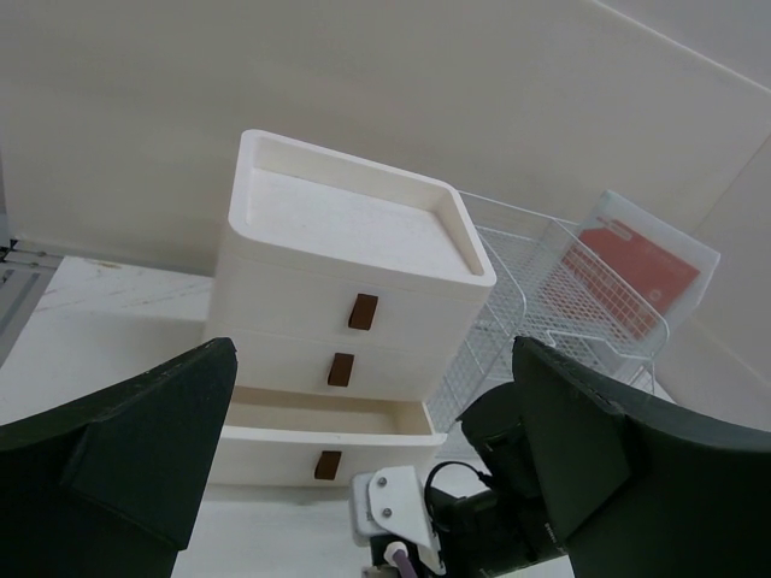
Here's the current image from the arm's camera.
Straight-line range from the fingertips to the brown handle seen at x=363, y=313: 301 millimetres.
